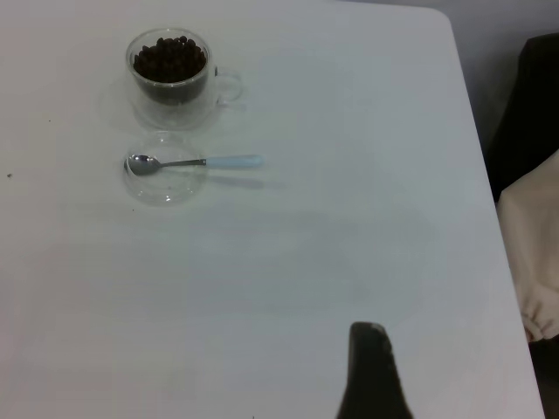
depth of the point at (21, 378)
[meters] 0.435 m
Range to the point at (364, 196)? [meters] 0.556 m
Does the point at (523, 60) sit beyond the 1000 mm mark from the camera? nope
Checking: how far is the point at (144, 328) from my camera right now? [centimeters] 46.5 cm
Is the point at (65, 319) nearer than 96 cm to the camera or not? yep
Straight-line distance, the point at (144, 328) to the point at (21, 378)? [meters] 0.103 m
